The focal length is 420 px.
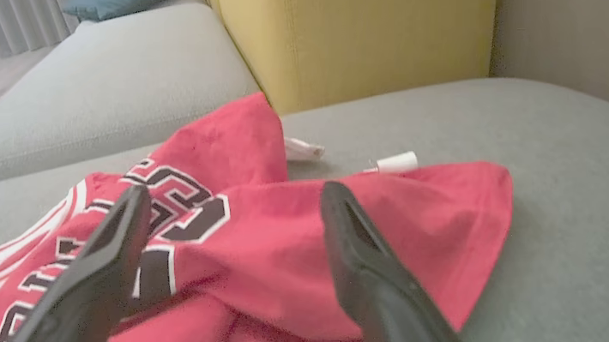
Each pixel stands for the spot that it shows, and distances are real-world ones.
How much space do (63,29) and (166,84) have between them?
130.55 inches

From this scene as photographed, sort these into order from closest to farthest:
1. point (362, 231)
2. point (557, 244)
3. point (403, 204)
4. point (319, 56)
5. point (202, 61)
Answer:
point (362, 231)
point (403, 204)
point (557, 244)
point (319, 56)
point (202, 61)

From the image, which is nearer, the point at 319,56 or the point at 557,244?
the point at 557,244

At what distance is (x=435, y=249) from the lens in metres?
0.23

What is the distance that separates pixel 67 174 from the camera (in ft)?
1.32

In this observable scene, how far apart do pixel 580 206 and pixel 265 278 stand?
21.6 centimetres

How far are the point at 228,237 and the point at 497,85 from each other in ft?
1.35

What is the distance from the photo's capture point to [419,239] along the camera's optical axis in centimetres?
22.9

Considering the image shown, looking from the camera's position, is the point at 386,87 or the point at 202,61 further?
the point at 202,61

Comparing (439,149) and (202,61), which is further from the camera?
(202,61)

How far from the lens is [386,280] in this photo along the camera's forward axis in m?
0.08

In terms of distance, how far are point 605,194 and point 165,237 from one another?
0.906 feet

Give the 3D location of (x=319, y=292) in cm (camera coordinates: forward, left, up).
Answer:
(18.3, -0.6, -5.1)

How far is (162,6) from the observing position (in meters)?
1.61

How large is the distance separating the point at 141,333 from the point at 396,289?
151mm

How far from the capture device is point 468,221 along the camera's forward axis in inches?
9.94

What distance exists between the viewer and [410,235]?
22.8cm

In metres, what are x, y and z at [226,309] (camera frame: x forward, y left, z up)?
(0.195, 0.037, -0.065)

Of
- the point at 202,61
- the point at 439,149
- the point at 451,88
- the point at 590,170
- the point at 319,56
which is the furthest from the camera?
the point at 202,61

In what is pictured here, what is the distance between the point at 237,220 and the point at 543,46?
0.53 meters

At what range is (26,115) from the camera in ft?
2.09

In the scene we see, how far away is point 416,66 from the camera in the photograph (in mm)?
611

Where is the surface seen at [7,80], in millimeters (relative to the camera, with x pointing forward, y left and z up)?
(2456, 1932, 597)
